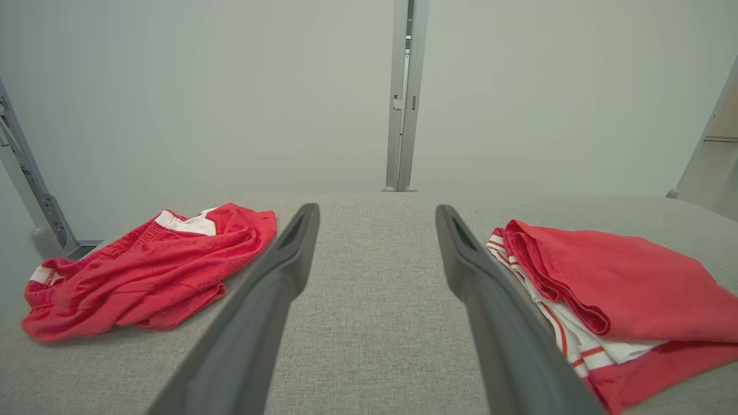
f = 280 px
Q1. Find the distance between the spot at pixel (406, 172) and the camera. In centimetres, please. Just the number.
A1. 84.0

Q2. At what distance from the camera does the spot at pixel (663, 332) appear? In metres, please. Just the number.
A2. 0.209

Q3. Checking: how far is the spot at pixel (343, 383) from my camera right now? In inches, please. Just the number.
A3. 8.3

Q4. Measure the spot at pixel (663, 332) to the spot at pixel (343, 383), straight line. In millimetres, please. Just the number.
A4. 254

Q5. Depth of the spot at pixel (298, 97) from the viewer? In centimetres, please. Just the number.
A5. 72.6

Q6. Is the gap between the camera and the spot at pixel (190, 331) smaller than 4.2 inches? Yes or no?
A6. No.

